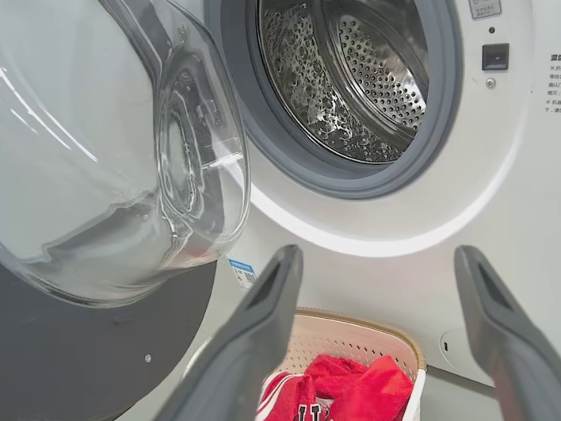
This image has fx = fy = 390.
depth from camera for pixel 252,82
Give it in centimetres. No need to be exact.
About 55 centimetres.
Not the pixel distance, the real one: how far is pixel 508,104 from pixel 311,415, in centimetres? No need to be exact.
It comes to 41 centimetres.
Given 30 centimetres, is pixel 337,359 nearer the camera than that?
nope
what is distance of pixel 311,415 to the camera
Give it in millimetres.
Around 459 millimetres.
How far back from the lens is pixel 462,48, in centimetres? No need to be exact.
Somewhere near 34 centimetres.
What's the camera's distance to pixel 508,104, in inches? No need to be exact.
Maybe 13 inches.
